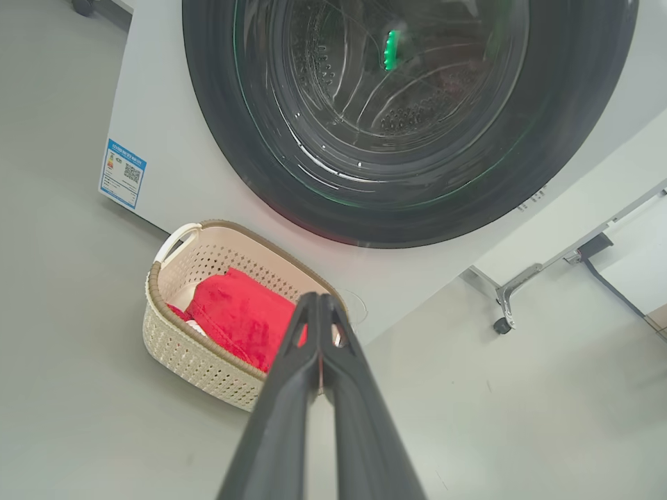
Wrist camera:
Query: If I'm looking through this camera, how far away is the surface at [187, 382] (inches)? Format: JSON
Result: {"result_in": 17.8}
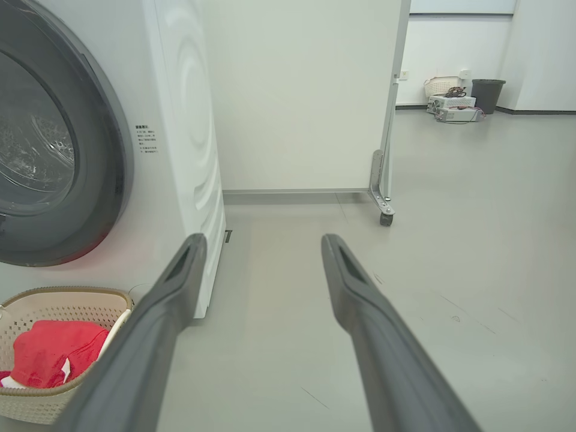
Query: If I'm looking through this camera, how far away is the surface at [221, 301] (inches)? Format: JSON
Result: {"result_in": 29.0}
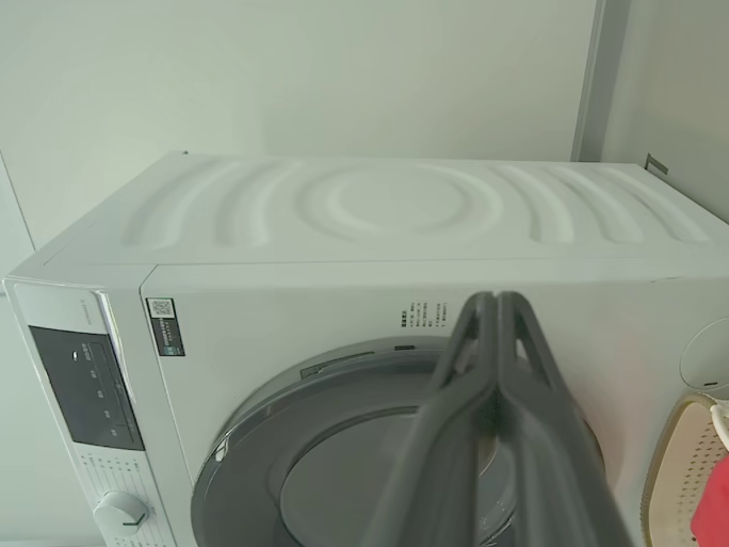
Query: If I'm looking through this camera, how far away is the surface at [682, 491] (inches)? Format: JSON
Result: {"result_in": 21.8}
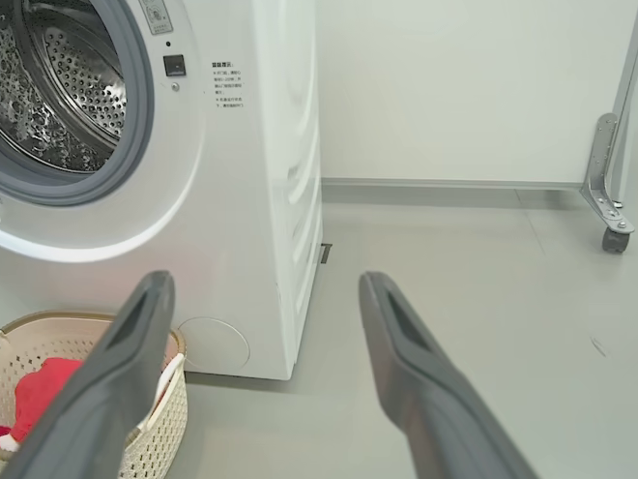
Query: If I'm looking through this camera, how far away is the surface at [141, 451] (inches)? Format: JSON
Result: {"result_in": 18.6}
